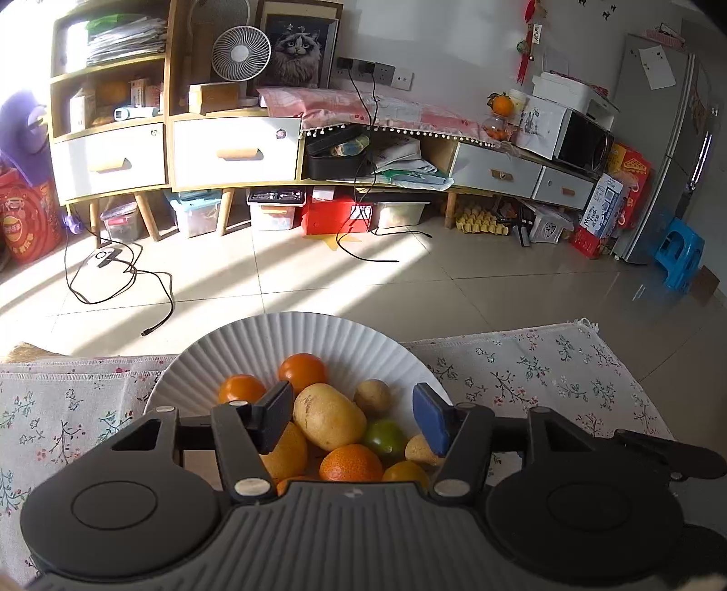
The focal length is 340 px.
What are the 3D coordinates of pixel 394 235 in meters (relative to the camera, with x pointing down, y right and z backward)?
(-0.269, 0.149, -1.182)

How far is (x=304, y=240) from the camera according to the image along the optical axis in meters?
1.066

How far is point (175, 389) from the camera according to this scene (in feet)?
0.661

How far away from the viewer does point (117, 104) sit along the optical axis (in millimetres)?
679

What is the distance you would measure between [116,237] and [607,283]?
207.9 cm

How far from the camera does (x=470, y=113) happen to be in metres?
1.192

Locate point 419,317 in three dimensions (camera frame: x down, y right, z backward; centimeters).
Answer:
(1.5, 17.5, -87.4)

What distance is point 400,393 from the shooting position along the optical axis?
243mm

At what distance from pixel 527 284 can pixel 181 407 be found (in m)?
1.210

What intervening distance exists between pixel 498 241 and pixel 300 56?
106.2 cm

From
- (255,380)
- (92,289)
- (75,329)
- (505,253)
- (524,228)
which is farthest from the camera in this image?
(524,228)

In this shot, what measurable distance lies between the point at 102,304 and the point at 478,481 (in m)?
0.929

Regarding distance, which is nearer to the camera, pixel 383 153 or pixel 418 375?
pixel 418 375

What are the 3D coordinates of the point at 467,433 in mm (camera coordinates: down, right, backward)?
(31, 29, -79)

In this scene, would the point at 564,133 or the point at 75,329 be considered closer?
the point at 75,329

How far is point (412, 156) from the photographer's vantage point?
3.449 feet

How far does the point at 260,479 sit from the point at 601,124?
1.789m

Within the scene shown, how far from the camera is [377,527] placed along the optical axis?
0.159 feet

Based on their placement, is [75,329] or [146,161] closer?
[75,329]

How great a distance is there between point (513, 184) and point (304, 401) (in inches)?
51.83

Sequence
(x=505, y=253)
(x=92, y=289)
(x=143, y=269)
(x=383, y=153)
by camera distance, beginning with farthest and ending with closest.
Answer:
1. (x=505, y=253)
2. (x=383, y=153)
3. (x=143, y=269)
4. (x=92, y=289)

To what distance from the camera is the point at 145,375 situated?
0.232 metres

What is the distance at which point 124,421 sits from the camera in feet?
0.638
